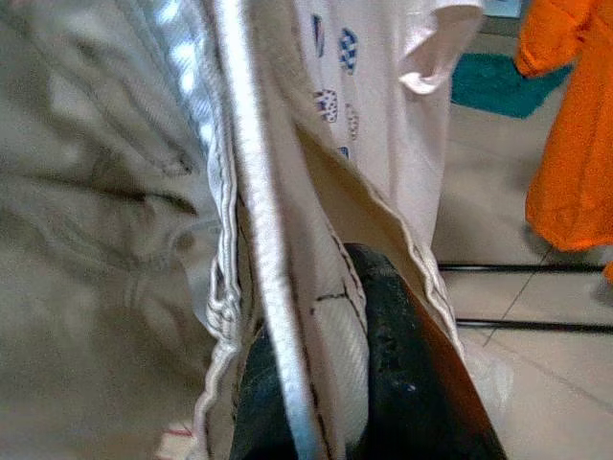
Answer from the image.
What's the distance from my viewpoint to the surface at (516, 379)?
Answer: Estimated at 690 millimeters.
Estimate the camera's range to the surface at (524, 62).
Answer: I'd say 593 millimeters.
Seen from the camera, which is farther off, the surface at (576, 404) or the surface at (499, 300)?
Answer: Probably the surface at (499, 300).
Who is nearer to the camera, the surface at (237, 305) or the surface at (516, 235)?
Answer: The surface at (237, 305) is nearer.
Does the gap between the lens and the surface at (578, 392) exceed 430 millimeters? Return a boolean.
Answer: true
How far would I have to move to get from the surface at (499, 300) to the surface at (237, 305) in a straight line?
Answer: Roughly 826 millimeters.
